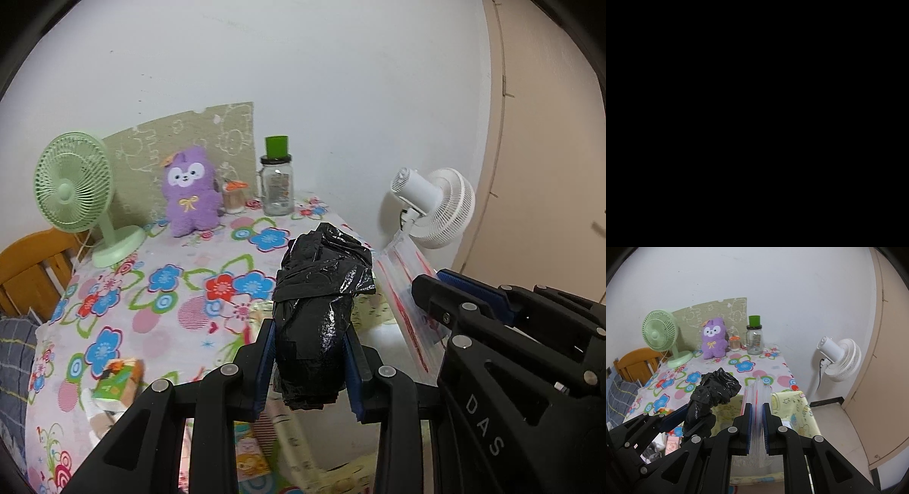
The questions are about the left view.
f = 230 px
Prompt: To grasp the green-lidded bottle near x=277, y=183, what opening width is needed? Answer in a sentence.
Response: In reality, the green-lidded bottle near x=277, y=183 is 7.6cm wide.

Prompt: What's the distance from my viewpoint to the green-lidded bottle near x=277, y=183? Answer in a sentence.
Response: The estimated depth of the green-lidded bottle near x=277, y=183 from the camera is 50.7cm.

